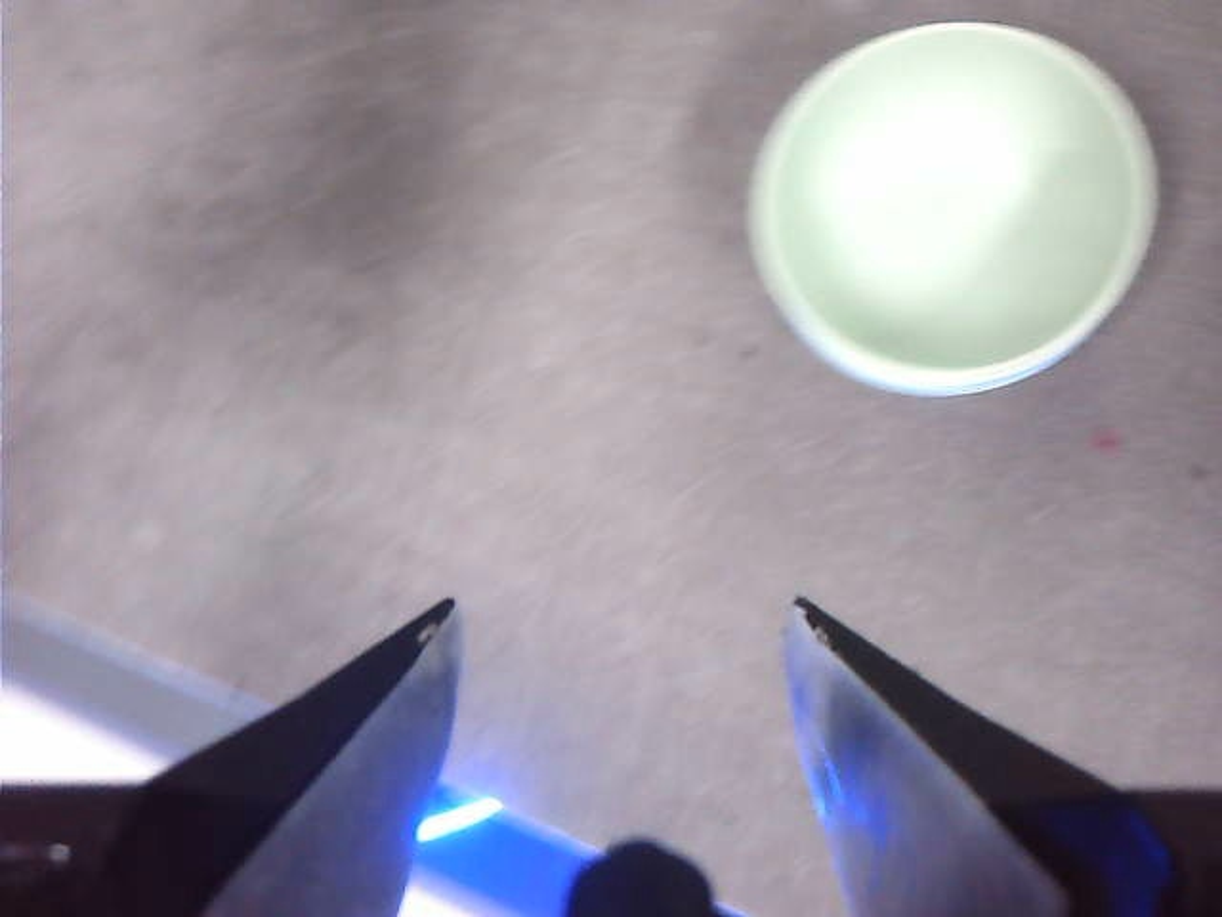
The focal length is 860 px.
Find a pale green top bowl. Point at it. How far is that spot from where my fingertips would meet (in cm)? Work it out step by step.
Where the fingertips would meet: pixel (625, 621), depth ≈ 13.4 cm
Pale green top bowl: pixel (957, 186), depth ≈ 37.9 cm
Forward = object depth - fingertip depth = 37.9 - 13.4 = 24.5 cm
Right of the fingertips ≈ 14.5 cm
Down from the fingertips ≈ -14.4 cm
Distance = √(forward² + right² + down²) = √(24.5² + 14.5² + (-14.4)²) = 31.9 cm
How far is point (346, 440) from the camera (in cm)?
46.7
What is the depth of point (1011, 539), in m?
0.378
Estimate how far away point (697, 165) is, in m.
0.438
